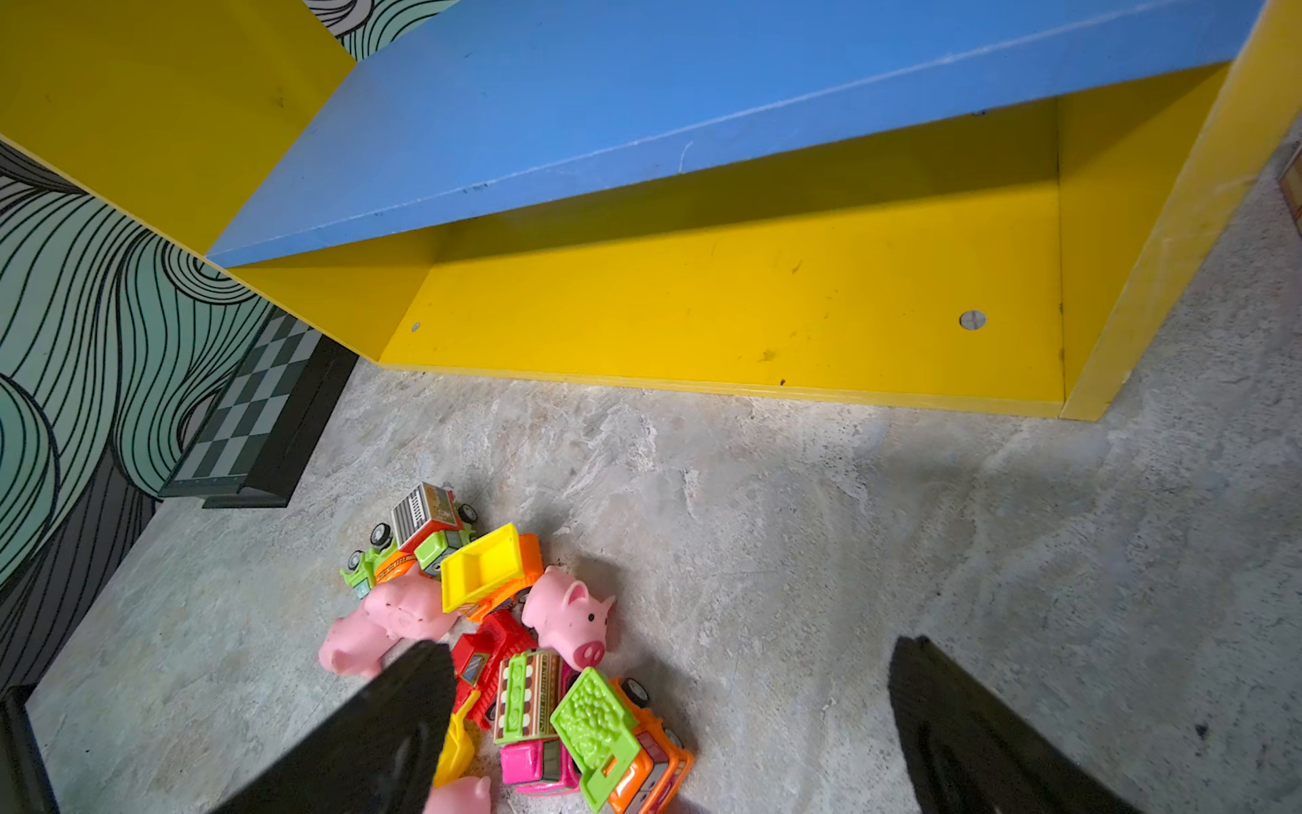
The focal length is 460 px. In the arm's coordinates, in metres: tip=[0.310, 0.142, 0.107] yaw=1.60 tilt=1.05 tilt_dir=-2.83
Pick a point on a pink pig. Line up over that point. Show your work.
Pink pig: pixel (563, 612)
Where the gripper would land: (782, 674)
Error right in the image: about -0.086 m
Error up in the image: about 0.022 m
Image right, in the arm's axes = (cos(yaw), sin(yaw)) = (cos(1.60), sin(1.60)) = (-0.029, 1.000)
Image up, in the arm's axes = (-sin(yaw), cos(yaw)) = (-1.000, -0.029)
Move = error right * image right + error up * image up = -0.086 * (-0.029, 1.000) + 0.022 * (-1.000, -0.029) = (-0.020, -0.087) m
New position = tip + move = (0.310, 0.142) + (-0.020, -0.087) = (0.290, 0.055) m
Length of the move = sqrt((-0.020)^2 + (-0.087)^2) = 0.089 m
Lined up to begin with (within 0.02 m)? 0.089 >= 0.02, so no
